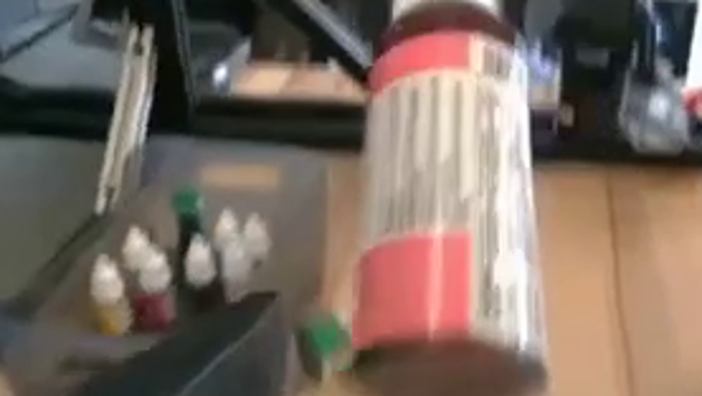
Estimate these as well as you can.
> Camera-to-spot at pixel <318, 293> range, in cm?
roughly 55.6cm
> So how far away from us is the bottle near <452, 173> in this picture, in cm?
roughly 14.6cm
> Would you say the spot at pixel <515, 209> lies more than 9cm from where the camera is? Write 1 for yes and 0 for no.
1
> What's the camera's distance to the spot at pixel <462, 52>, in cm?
roughly 16.3cm
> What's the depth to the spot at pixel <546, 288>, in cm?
roughly 55.4cm
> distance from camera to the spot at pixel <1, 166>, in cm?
roughly 76.7cm
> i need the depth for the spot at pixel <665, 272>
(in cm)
roughly 54.5cm
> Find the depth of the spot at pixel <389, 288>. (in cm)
roughly 14.0cm
